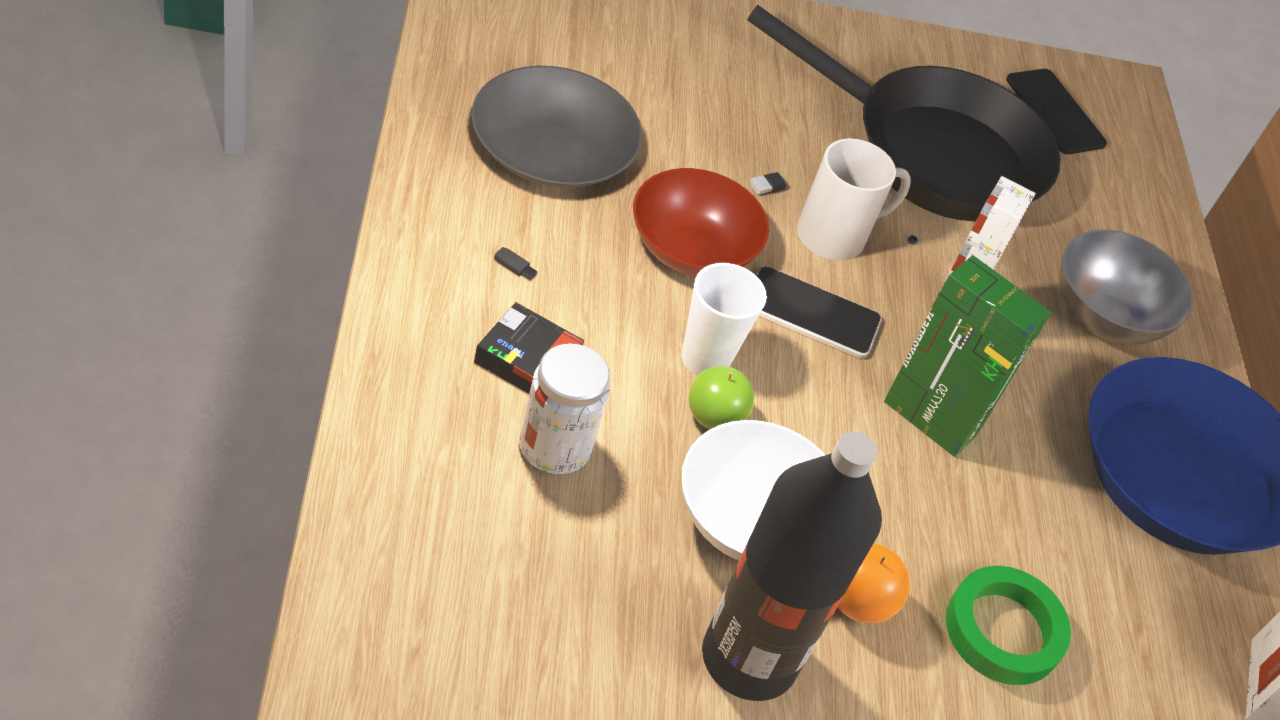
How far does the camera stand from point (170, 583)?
90.67 inches

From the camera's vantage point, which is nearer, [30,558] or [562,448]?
[562,448]

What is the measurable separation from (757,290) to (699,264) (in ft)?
0.50

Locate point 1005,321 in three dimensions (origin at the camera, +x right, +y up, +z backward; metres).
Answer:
(0.334, 0.035, -1.432)

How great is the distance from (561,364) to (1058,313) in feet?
2.08

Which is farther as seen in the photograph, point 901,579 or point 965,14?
point 965,14

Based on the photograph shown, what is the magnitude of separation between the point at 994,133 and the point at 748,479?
2.144 ft

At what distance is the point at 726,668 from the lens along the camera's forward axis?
1330mm

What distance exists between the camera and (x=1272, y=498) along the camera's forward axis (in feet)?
5.28

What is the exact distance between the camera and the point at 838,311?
1.65 m

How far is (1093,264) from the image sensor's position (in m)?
1.76

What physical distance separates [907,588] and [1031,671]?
133 millimetres

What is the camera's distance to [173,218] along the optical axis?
9.018 ft

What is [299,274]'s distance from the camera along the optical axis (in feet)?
8.94

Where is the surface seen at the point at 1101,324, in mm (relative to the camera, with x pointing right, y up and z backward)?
(488, 38, -1661)

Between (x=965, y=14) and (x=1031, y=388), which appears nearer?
(x=1031, y=388)

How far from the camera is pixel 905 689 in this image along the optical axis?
4.547 feet
